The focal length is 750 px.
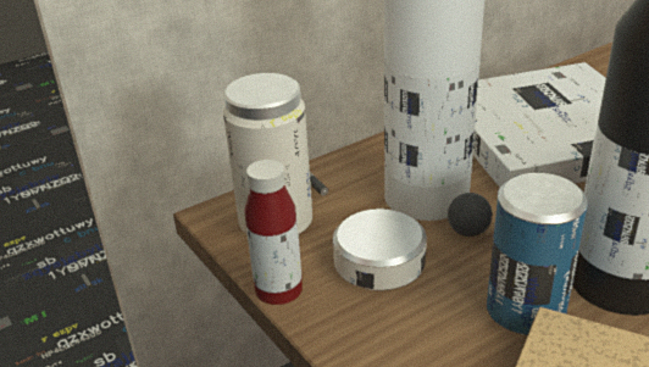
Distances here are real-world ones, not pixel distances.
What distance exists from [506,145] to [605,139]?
23.4cm

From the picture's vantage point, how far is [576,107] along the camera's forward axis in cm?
87.1

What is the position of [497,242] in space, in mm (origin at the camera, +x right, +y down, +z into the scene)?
(135, 46, 591)

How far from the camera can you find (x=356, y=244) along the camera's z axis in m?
0.673

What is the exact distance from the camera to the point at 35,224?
1.940 meters

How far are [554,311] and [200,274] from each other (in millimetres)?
785

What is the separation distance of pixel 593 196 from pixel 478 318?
138 mm

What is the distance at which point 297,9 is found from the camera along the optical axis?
3.752 feet

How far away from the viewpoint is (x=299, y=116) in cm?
68.1

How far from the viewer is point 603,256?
2.015ft

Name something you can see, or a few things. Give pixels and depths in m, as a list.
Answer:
- ball (470, 215): 0.704 m
- can (380, 249): 0.666 m
- bottle (272, 234): 0.620 m

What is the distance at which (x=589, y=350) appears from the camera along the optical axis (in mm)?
547

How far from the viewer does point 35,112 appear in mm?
2473

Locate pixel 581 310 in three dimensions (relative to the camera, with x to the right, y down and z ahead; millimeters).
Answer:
(219, 108, 639)
